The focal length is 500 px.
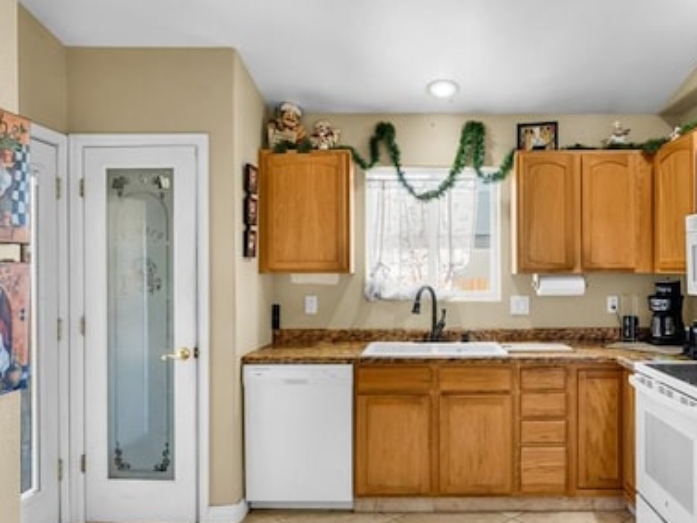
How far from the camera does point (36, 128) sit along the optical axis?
2.95 m

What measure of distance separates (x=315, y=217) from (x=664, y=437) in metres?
2.40

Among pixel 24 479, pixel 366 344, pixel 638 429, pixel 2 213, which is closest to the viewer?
pixel 2 213

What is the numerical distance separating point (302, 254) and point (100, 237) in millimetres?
1126

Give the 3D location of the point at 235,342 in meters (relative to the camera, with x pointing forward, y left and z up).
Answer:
(3.06, 0.62, -0.48)

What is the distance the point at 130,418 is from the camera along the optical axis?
3135 mm

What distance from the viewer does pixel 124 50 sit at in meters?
3.14

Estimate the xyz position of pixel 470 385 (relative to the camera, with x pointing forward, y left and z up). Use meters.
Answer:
(2.91, -0.75, -0.75)

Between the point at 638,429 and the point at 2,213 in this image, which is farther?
the point at 638,429

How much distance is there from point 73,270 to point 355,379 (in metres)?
1.71

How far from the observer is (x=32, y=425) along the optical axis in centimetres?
295

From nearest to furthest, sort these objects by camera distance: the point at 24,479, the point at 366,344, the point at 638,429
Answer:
the point at 638,429
the point at 24,479
the point at 366,344

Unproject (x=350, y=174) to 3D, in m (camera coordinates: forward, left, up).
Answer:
(3.40, -0.04, 0.58)

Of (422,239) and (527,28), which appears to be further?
(422,239)

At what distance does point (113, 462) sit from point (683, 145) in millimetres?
3765

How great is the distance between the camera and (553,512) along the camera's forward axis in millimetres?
2784

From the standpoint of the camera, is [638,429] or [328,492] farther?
[328,492]

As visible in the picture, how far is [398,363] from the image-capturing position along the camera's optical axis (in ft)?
9.80

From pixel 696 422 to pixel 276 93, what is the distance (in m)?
3.12

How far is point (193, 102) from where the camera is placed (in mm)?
3096

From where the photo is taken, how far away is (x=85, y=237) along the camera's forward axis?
3162 mm

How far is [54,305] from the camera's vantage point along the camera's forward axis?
3084 mm

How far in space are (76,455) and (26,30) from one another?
89.7 inches
